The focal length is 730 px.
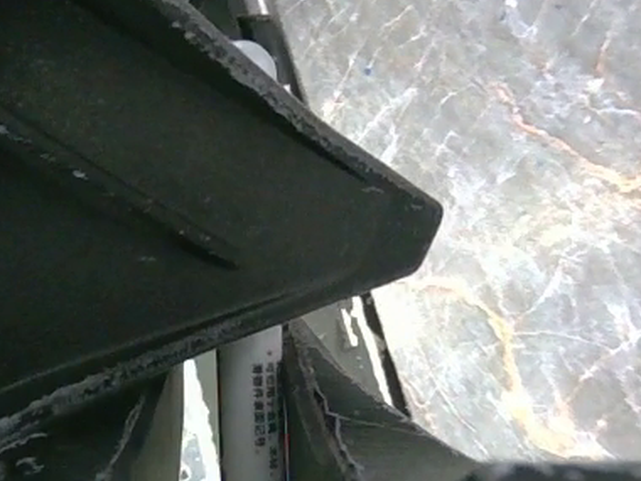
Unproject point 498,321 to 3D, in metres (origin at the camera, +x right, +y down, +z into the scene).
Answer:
(0.060, 0.028, 0.256)

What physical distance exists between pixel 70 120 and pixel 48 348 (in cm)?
2.9

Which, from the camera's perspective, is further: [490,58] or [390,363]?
[390,363]

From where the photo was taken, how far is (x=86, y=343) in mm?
92

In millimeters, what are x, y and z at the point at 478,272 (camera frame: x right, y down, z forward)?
(54, 11, 262)

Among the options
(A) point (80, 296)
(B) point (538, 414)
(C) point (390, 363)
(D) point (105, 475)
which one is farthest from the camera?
(C) point (390, 363)

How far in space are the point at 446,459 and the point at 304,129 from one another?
1.96 inches

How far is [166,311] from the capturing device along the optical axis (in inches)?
3.84

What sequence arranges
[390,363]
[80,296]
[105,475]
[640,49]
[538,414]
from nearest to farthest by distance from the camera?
[105,475] → [80,296] → [640,49] → [538,414] → [390,363]

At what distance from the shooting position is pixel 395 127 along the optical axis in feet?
0.94

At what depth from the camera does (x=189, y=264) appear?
0.324 ft

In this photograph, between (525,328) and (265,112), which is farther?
(525,328)

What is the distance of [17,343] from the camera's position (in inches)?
3.39

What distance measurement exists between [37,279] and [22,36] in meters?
0.03

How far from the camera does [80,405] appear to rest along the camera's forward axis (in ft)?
0.30

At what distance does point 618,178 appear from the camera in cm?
23.0

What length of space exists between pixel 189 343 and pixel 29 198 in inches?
1.20

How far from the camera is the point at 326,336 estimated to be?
31.2 centimetres

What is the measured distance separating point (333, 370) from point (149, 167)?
4.2cm

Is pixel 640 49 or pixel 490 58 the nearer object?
pixel 640 49

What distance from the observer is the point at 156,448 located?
0.261 ft

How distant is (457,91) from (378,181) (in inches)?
6.47

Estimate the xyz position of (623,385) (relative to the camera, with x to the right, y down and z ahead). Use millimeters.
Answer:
(89, 43, 228)
